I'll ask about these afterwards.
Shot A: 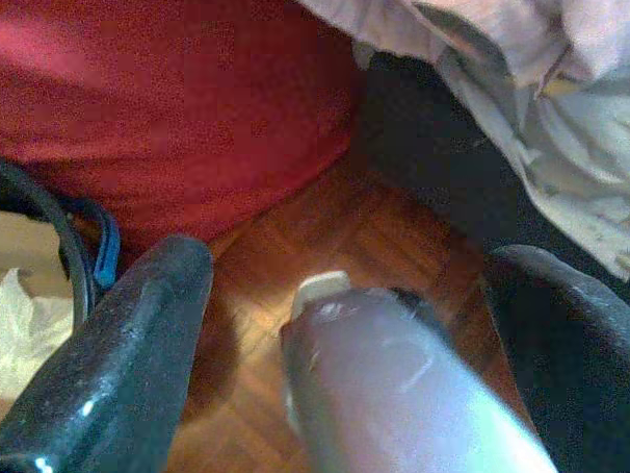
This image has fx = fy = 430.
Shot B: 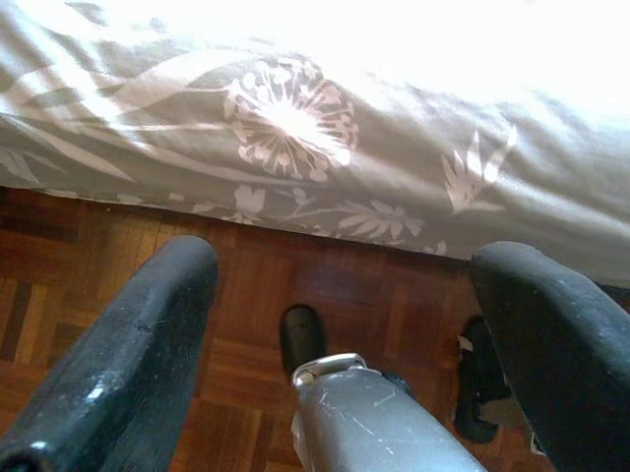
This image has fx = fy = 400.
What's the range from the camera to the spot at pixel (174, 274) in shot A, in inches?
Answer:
3.1 inches
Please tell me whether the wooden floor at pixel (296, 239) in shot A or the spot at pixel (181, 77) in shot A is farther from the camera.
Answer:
the wooden floor at pixel (296, 239) in shot A
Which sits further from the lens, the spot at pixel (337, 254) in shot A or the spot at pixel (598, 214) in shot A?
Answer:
the spot at pixel (337, 254) in shot A
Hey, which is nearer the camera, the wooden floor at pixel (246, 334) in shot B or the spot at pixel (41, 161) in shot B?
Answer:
the spot at pixel (41, 161) in shot B
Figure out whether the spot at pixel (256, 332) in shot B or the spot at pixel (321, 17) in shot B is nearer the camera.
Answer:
the spot at pixel (321, 17) in shot B
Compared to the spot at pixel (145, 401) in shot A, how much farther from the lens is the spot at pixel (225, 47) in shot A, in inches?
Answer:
10.9 inches
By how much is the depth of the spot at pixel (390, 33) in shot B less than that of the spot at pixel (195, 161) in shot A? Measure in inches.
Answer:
6.8 inches
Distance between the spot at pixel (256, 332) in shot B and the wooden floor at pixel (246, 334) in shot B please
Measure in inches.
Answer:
0.7 inches
